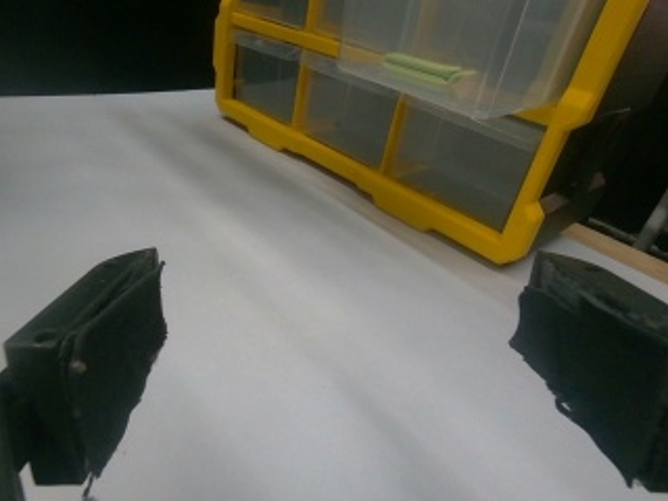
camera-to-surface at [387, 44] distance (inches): 11
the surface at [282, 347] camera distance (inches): 9
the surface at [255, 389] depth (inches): 8
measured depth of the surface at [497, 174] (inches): 13
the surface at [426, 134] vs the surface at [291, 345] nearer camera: surface at [291, 345]
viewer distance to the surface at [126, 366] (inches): 3
